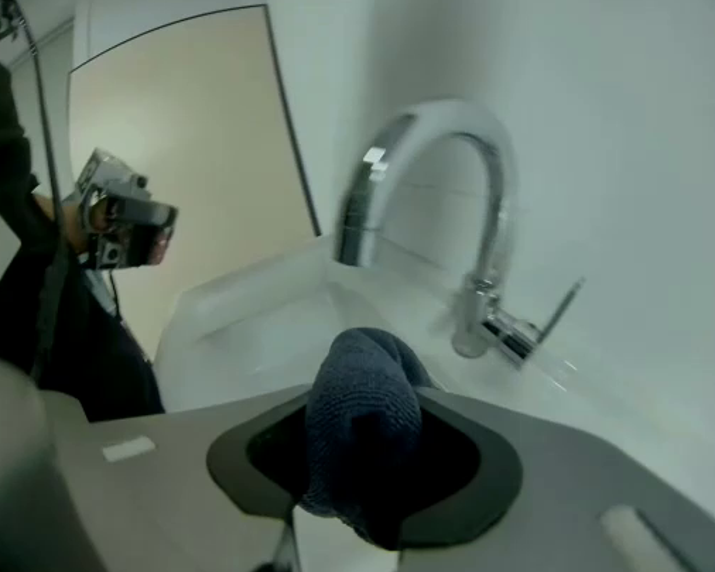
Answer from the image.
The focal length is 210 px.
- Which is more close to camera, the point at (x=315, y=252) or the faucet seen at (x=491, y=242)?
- the faucet seen at (x=491, y=242)
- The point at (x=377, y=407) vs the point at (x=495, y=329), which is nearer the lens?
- the point at (x=377, y=407)
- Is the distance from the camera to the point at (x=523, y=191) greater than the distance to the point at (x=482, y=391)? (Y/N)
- N
